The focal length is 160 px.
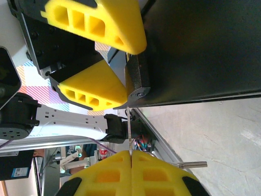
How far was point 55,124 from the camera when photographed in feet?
1.267

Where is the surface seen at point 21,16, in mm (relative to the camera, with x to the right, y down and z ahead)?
(-78, -58, 113)

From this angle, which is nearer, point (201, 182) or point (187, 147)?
point (201, 182)

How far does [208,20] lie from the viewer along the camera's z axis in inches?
2.68

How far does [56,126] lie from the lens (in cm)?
38.9

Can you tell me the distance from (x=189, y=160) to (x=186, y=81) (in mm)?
306

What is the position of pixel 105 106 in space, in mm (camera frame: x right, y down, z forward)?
(-23, 8, 147)

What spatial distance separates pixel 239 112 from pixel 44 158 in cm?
106.3

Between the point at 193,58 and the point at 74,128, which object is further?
the point at 74,128

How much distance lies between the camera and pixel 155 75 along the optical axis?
108 millimetres

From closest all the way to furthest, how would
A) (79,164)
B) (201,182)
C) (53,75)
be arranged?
(53,75) < (201,182) < (79,164)

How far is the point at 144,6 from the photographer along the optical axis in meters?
0.115

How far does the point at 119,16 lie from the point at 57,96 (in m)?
0.737

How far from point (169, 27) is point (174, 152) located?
13.88 inches

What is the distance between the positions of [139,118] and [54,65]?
0.444 metres

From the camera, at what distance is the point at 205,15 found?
69 mm

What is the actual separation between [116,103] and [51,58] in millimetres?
74

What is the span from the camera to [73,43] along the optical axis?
159 mm

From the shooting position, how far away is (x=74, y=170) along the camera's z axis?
57.35 inches

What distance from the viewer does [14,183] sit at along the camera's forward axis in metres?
3.316

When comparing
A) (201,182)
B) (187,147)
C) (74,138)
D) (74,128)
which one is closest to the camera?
(201,182)

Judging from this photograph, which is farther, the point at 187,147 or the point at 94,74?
the point at 187,147

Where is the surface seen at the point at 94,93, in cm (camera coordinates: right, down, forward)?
(-3.2, -0.4, 14.1)
